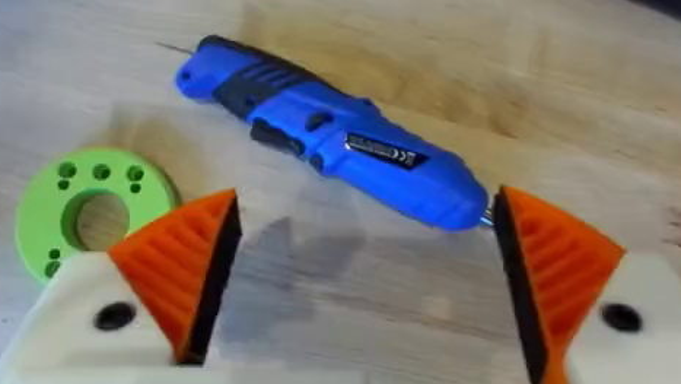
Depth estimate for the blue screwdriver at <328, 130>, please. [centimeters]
roughly 31.7 centimeters

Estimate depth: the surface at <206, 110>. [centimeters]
roughly 35.2 centimeters

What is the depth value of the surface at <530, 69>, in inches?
roughly 14.9 inches

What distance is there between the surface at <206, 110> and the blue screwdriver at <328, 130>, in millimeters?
roughly 90 millimeters

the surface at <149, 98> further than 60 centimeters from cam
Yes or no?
no

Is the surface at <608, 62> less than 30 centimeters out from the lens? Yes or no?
no

